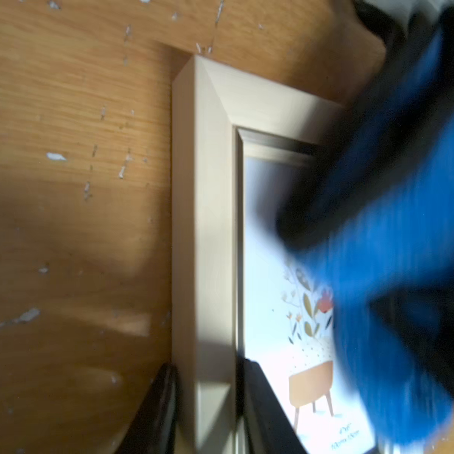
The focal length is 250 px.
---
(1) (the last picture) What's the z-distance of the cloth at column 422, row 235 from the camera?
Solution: 9.5 cm
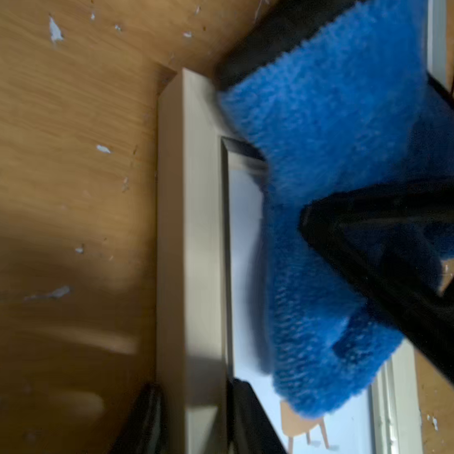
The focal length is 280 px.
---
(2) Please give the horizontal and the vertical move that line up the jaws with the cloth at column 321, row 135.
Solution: Right by 4.8 cm, up by 7.2 cm
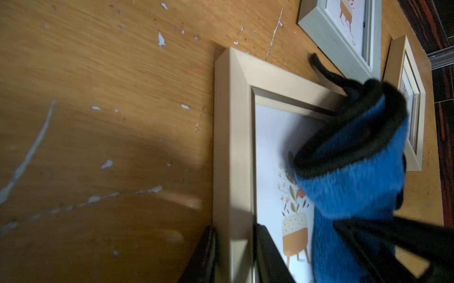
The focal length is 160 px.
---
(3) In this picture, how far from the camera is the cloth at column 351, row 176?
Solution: 9.9 cm
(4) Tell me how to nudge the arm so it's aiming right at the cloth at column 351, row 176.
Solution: Right by 7.6 cm, up by 2.4 cm
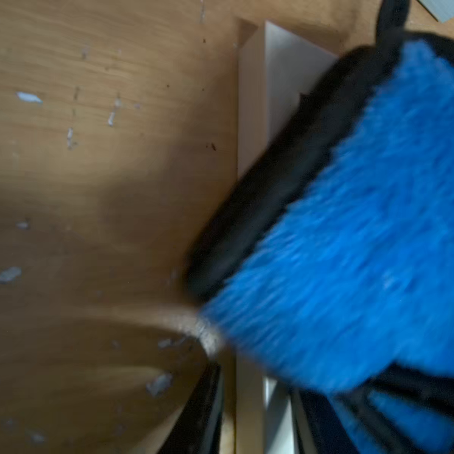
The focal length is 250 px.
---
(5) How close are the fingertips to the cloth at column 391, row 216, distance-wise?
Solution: 7.2 cm
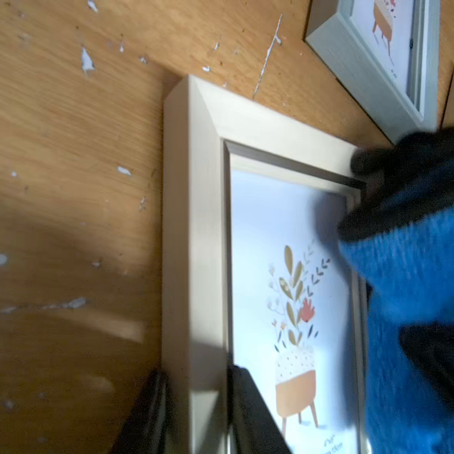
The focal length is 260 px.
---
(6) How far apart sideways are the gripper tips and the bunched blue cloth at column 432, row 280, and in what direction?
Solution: Right by 10.8 cm
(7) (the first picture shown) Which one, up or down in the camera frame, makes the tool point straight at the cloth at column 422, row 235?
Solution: Up
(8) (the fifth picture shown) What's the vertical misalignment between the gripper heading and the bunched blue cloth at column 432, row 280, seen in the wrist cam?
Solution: Up by 1.8 cm
